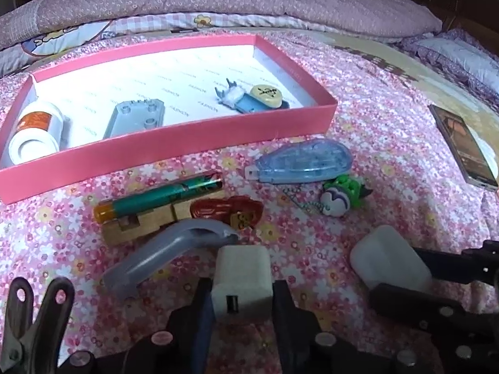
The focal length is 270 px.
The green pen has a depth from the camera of 15.0 centimetres.
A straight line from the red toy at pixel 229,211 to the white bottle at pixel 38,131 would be 14.3 centimetres long.
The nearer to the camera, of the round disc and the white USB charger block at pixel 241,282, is the white USB charger block.
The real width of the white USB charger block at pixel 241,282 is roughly 2.5 centimetres.
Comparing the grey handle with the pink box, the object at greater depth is the pink box.
